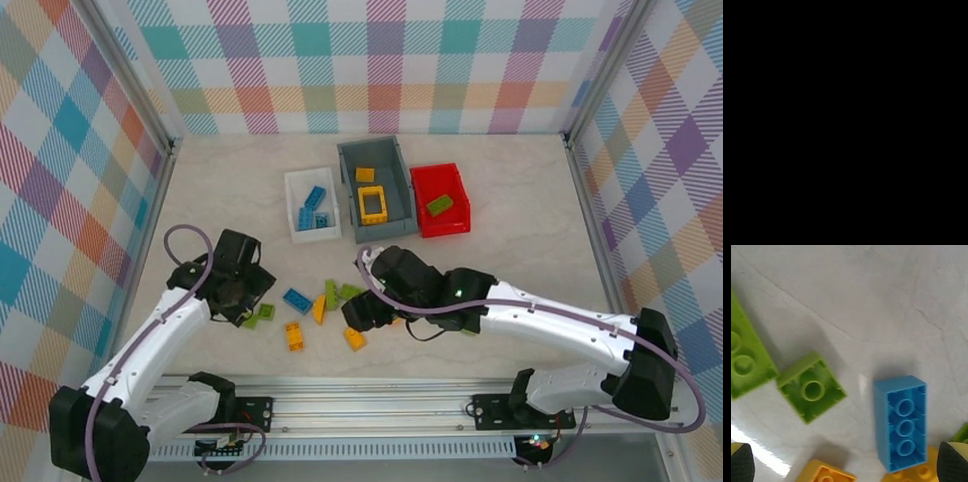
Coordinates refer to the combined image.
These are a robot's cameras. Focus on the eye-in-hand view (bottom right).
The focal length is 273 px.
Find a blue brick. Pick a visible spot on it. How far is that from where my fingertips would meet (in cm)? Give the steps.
Where the fingertips would meet: pixel (845, 456), depth ≈ 9.3 cm
Blue brick: pixel (902, 414), depth ≈ 18.6 cm
Ahead = object depth - fingertip depth = 18.6 - 9.3 = 9.3 cm
Right of the fingertips ≈ 4.0 cm
Down from the fingertips ≈ 0.6 cm
Straight-line distance = sqrt(ahead^2 + right^2 + down^2) = sqrt(9.3^2 + 4.0^2 + 0.6^2) = 10.1 cm
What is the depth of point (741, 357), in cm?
15.4
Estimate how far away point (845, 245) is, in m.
0.169
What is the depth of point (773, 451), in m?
0.188
